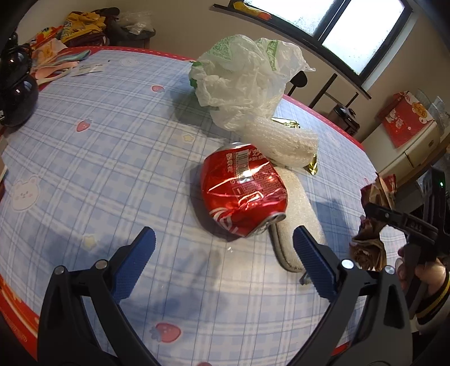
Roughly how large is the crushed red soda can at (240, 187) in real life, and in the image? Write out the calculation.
Real span ≈ 9.0 cm
Edge pixels: (220, 148), (261, 228)
Span in pixels = √((261 - 220)² + (228 - 148)²) = 90 px
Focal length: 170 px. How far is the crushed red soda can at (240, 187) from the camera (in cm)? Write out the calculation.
Depth = focal length · real span / span in pixels = 170 · 9.0 / 90 = 17.0 cm
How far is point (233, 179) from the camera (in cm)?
18.9
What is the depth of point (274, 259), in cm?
18.9
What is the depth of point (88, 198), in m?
0.148
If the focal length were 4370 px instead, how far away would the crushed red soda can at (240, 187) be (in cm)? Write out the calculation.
Depth = focal length · real span / span in pixels = 4370 · 9.0 / 90 = 437.0 cm
